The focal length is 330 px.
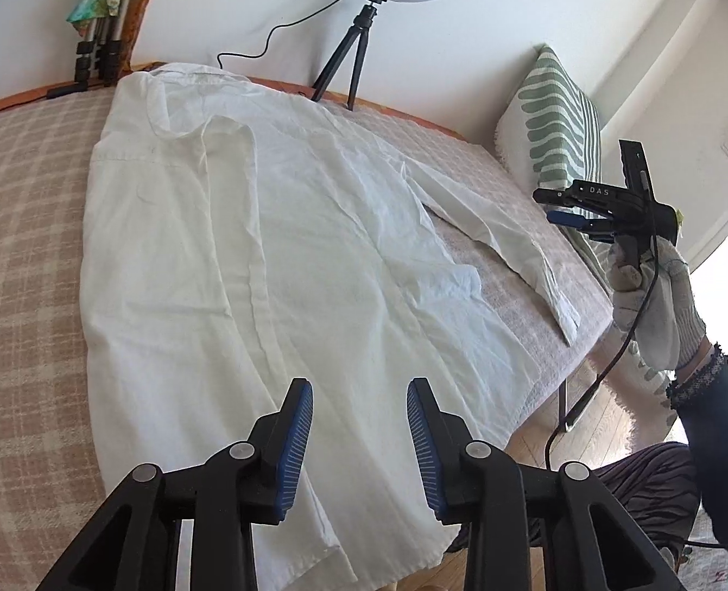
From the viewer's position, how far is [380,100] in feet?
2.172

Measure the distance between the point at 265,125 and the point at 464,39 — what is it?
56.9 centimetres

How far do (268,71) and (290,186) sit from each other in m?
0.370

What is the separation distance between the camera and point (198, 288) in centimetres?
18.2

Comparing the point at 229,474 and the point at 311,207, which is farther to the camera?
the point at 311,207

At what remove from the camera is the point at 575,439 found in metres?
0.940

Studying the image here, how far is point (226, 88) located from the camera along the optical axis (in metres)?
0.369

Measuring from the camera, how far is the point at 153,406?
12.9cm

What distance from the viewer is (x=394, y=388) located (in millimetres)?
219

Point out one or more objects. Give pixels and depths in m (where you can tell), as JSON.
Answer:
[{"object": "green-patterned pillow", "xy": [557, 115], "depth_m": 0.703}, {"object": "checked bed cover", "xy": [3, 267]}, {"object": "small tripod", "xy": [361, 39], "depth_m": 0.442}, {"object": "white long-sleeved shirt", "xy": [269, 246], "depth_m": 0.241}]

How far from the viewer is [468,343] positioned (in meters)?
0.287

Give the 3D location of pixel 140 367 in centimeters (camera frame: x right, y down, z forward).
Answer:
(-11.1, 3.5, 13.6)

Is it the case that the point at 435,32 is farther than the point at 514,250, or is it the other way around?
the point at 435,32

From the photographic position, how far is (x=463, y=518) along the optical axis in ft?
0.202

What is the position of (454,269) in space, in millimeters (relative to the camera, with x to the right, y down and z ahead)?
(96, -27, 344)

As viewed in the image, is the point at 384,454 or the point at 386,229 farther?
the point at 386,229

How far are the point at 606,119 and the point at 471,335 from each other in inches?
52.25

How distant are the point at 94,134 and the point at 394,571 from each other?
1.493 feet
